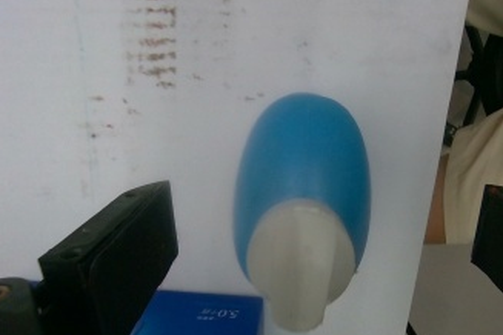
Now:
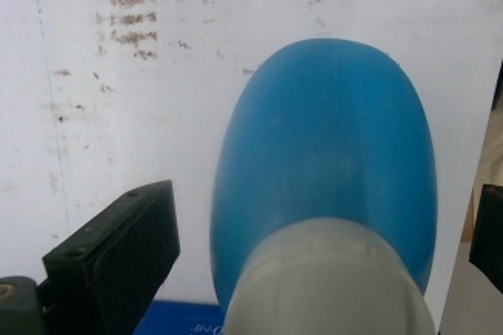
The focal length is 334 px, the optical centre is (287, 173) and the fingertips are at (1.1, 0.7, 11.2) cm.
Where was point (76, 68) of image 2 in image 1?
[108, 95]
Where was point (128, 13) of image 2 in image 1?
[153, 51]
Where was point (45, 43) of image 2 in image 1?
[84, 75]
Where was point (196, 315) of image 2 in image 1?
[202, 302]
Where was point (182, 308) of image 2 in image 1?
[189, 296]
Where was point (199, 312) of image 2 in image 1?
[204, 299]
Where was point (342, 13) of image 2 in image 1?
[324, 54]
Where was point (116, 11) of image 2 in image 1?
[143, 50]
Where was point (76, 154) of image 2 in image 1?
[104, 165]
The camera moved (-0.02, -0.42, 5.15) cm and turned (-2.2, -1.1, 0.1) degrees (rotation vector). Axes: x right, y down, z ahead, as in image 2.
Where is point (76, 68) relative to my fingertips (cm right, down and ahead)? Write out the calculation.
Match in image 1: (108, 95)
Lens distortion: small
Without the rotation = (108, 95) rotated by (2.2, 1.1, -0.1) degrees = (114, 83)
Parallax in x = 114 - 76 = 38 px
Pixels from centre = 114 - 287 = -173 px
Depth = (focal length × move right - pixels from centre × move ahead) / parallax = (334 × (-0.02) - (-173) × 5.15) / 38 = (-6.68 - (-890.95)) / 38 = 884.27 / 38 = 23.3 cm
Right of the camera ≈ -14.9 cm
Down from the camera ≈ -7.5 cm
From the fingertips = (right, down, depth) - fingertips = (-14.9, -7.5, 23.3) - (1.1, 0.7, 11.2) = (-16.0, -8.2, 12.1) cm
Would closing now pinch that exact spot? no
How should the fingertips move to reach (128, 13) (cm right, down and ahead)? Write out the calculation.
Match in image 1: (153, 51)
Lens distortion: small
Without the rotation = (153, 51) rotated by (2.2, 1.1, -0.1) degrees = (158, 37)
Parallax in x = 158 - 128 = 30 px
Pixels from centre = 158 - 287 = -129 px
Depth = (focal length × move right - pixels from centre × move ahead) / parallax = (334 × (-0.02) - (-129) × 5.15) / 30 = (-6.68 - (-664.35)) / 30 = 657.67 / 30 = 21.9 cm
Right of the camera ≈ -10.6 cm
Down from the camera ≈ -10.7 cm
From the fingertips = (right, down, depth) - fingertips = (-10.6, -10.7, 21.9) - (1.1, 0.7, 11.2) = (-11.7, -11.4, 10.7) cm
Would closing now pinch that exact spot? no
